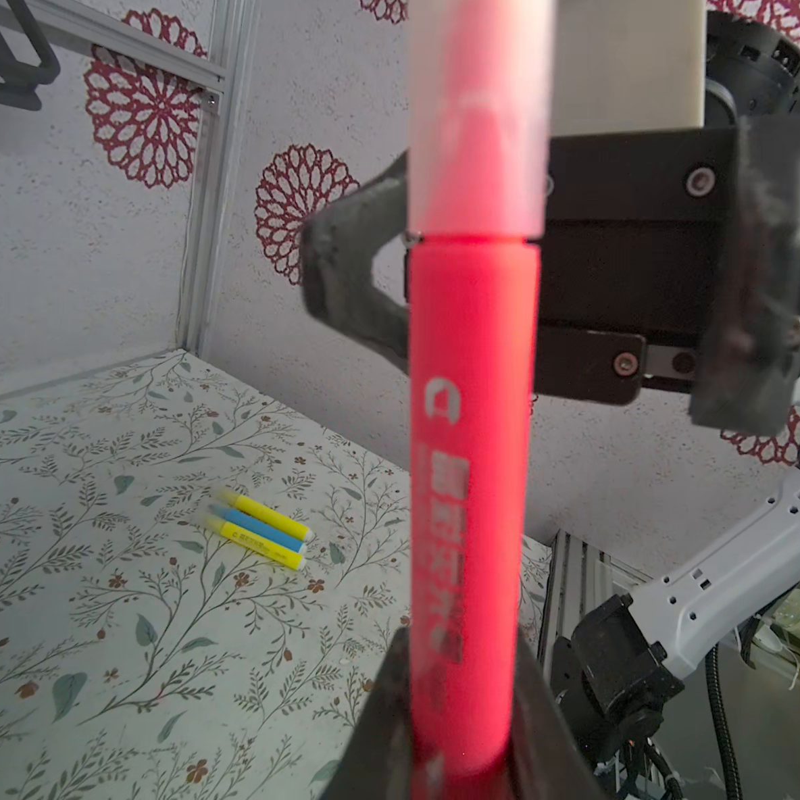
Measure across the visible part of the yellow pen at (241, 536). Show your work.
Actual size ≈ 12.4 cm
Endpoints: (202, 518), (303, 565)
Apparent size = √((303 − 202)² + (565 − 518)²) = 111 px
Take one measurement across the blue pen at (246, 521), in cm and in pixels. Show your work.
Actual size ≈ 11.5 cm
Endpoints: (211, 506), (303, 548)
Apparent size = √((303 − 211)² + (548 − 506)²) = 101 px
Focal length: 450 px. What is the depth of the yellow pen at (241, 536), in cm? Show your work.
Distance from the camera = focal length × actual size ÷ apparent size = 450 × 12.4 ÷ 111 = 50.3 cm
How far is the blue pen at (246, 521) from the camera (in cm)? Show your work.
Distance from the camera = focal length × actual size ÷ apparent size = 450 × 11.5 ÷ 101 = 51.2 cm
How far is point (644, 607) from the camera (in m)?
0.405
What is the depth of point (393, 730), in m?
0.063
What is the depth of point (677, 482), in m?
0.676
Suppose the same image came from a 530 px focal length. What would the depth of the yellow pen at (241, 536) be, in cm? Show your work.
Distance from the camera = focal length × actual size ÷ apparent size = 530 × 12.4 ÷ 111 = 59.2 cm
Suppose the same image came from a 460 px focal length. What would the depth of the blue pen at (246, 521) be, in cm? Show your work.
Distance from the camera = focal length × actual size ÷ apparent size = 460 × 11.5 ÷ 101 = 52.4 cm
